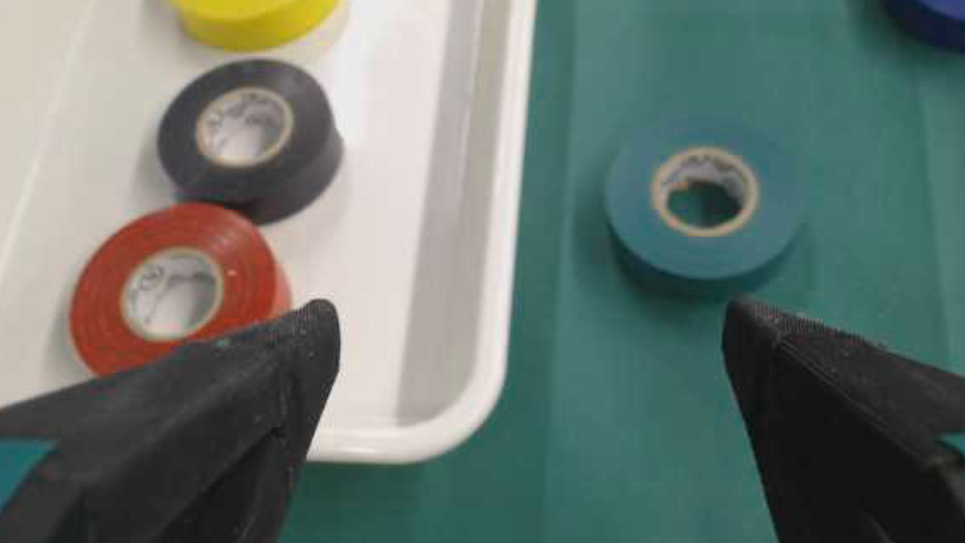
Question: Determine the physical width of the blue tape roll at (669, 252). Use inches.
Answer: 2.8 inches.

